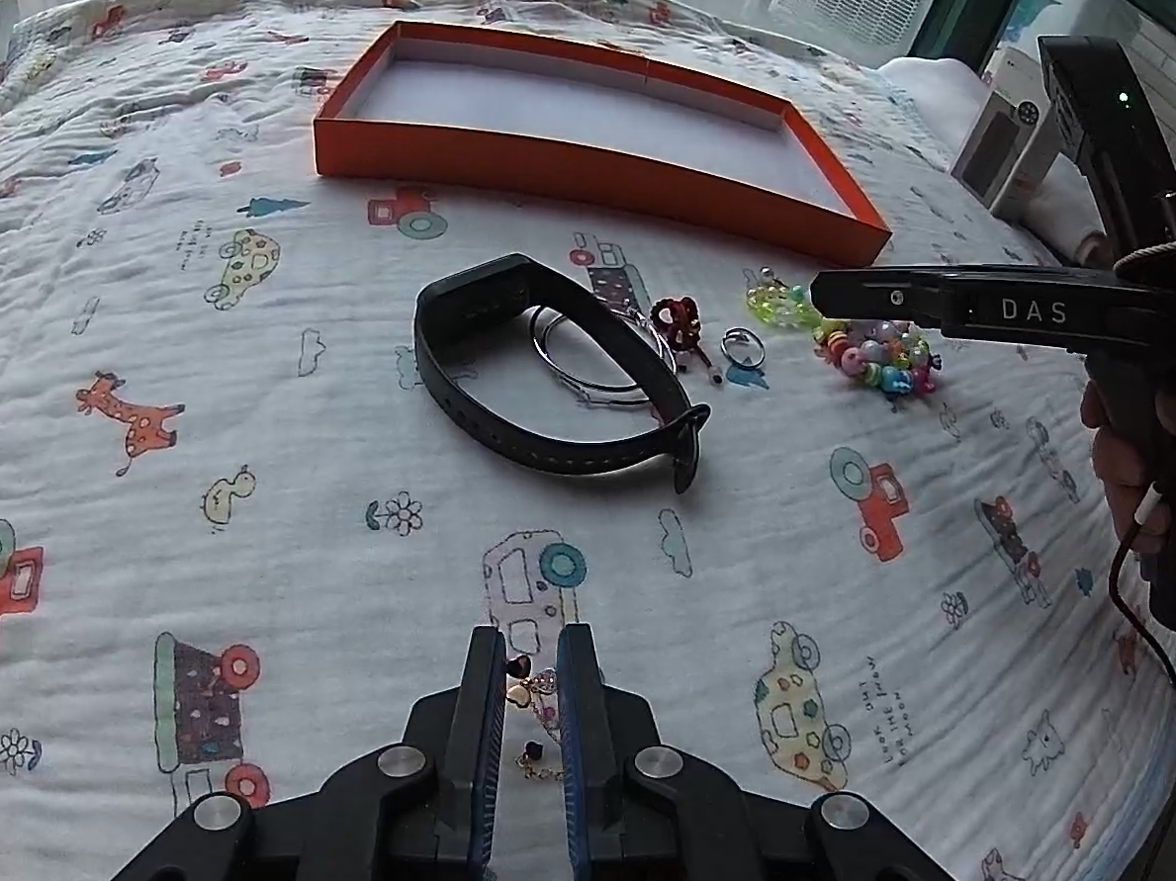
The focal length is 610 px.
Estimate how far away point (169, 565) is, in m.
0.14
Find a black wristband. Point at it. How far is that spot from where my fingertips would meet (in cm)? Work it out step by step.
Where the fingertips would meet: pixel (534, 642), depth ≈ 13.1 cm
Black wristband: pixel (482, 298), depth ≈ 19.4 cm
Forward = object depth - fingertip depth = 19.4 - 13.1 = 6.3 cm
Right of the fingertips ≈ -1.7 cm
Down from the fingertips ≈ -9.6 cm
Distance = √(forward² + right² + down²) = √(6.3² + (-1.7)² + (-9.6)²) = 11.6 cm
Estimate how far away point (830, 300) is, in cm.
20.7
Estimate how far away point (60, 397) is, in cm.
16.4
